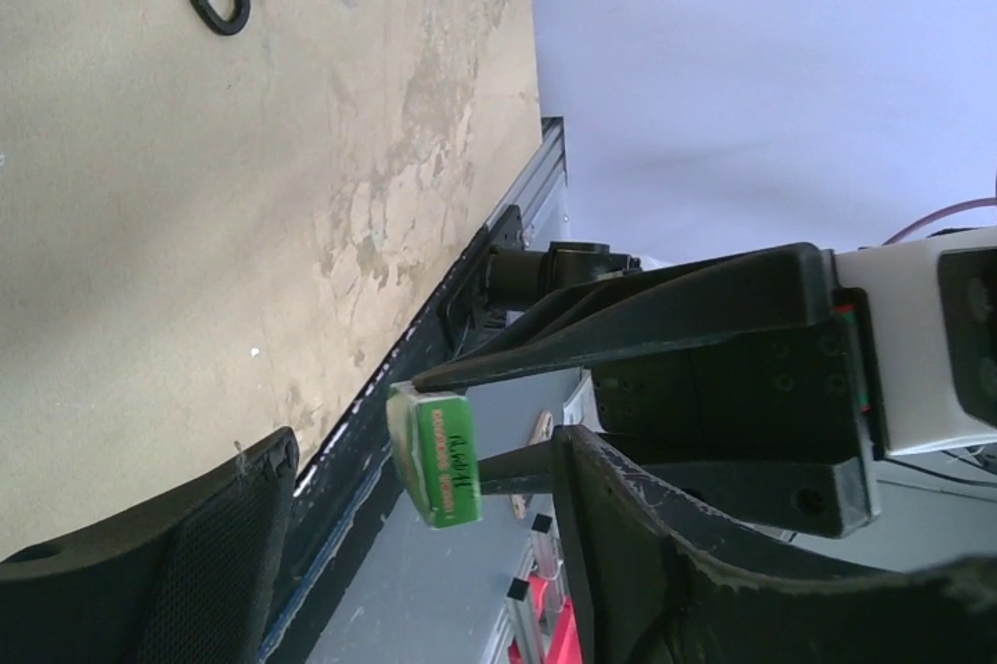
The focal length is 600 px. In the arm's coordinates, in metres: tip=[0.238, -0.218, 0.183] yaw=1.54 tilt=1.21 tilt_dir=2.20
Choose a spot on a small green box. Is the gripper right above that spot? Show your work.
Small green box: at (429, 418)
Spot straight below the gripper: (15, 357)
Error right in the picture ≈ 0.009 m
Error up in the picture ≈ 0.001 m
Picture right, in the arm's axes = (cos(yaw), sin(yaw)) = (cos(1.54), sin(1.54)) = (0.031, 1.000)
Picture up, in the arm's axes = (-sin(yaw), cos(yaw)) = (-1.000, 0.031)
Move = error right × picture right + error up × picture up = 0.009 × (0.031, 1.000) + 0.001 × (-1.000, 0.031) = (-0.001, 0.009) m
Goal = tip + move = (0.238, -0.218) + (-0.001, 0.009) = (0.237, -0.209) m
Length of the move = √((-0.001)² + 0.009²) = 0.009 m
Lined up (within 0.02 m)? 0.009 < 0.02, so yes
